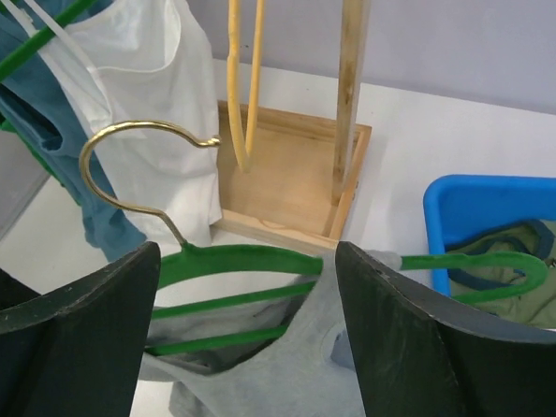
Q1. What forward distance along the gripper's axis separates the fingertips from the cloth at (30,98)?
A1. 25.7 cm from the fingertips.

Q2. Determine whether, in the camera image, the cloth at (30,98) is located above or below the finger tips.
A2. The cloth at (30,98) appears above the finger tips in the camera image.

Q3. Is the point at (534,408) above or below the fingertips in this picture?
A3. In the picture, the point at (534,408) is below the fingertips.

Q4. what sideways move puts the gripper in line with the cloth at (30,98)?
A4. Just about 24.2 cm left.

